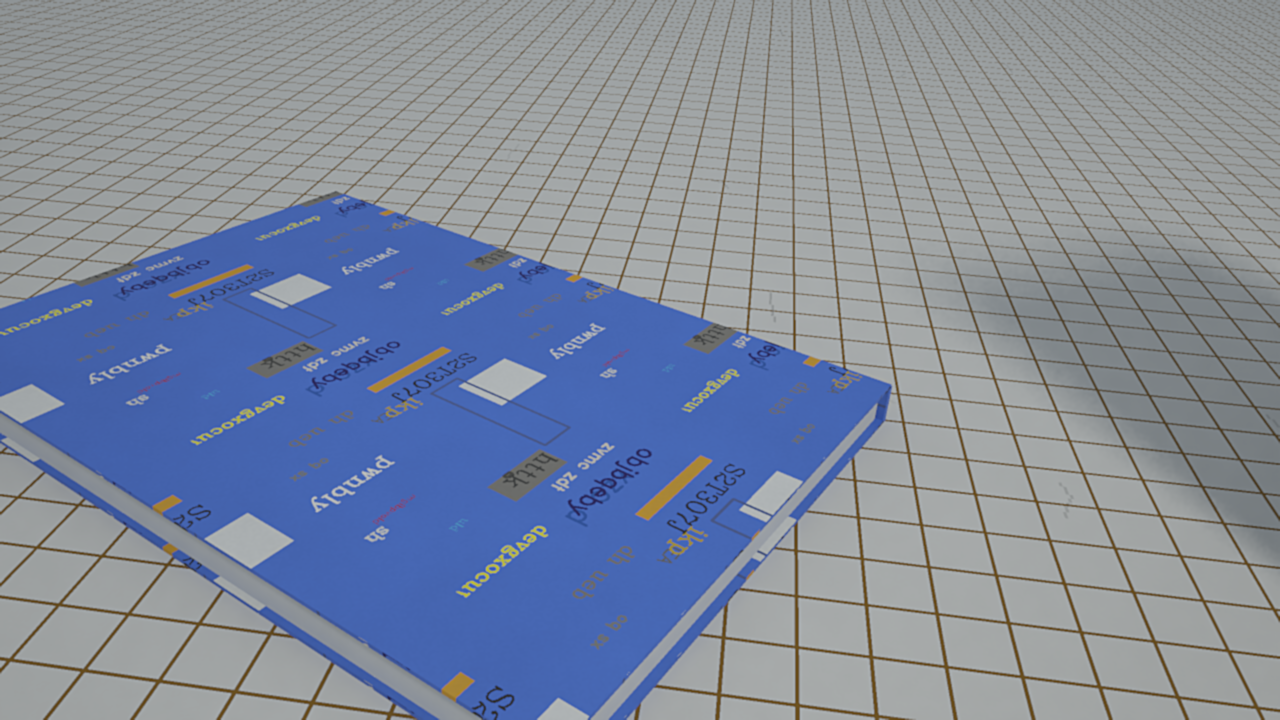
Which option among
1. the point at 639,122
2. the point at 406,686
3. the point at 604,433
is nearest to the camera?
the point at 406,686

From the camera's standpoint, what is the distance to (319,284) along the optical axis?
0.900ft

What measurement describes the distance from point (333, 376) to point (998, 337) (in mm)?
184

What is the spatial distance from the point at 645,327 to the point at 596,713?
12.1cm

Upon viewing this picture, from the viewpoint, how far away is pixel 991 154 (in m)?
0.44

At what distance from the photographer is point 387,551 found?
184 mm

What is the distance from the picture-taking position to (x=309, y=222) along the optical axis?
310mm

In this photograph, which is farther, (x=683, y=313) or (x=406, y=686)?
(x=683, y=313)

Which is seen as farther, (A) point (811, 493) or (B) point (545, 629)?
(A) point (811, 493)

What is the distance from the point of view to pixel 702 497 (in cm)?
20.2

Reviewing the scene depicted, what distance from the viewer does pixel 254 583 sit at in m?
0.18

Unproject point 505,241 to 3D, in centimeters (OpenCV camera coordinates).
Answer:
(-4.4, -3.9, 33.2)

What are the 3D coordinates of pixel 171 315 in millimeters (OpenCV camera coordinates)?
(-119, -11, 255)

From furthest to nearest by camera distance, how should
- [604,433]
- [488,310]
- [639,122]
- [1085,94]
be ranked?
[1085,94], [639,122], [488,310], [604,433]

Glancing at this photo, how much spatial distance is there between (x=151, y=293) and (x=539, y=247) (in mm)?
117

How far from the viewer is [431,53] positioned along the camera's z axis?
54.0cm

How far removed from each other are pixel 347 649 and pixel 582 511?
50 millimetres

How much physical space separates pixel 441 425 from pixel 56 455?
0.08 metres

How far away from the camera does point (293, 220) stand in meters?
0.31

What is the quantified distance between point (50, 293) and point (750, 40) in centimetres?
44.3

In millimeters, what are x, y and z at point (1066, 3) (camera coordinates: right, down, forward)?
(324, -271, 766)

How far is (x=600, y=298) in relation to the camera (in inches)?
10.85
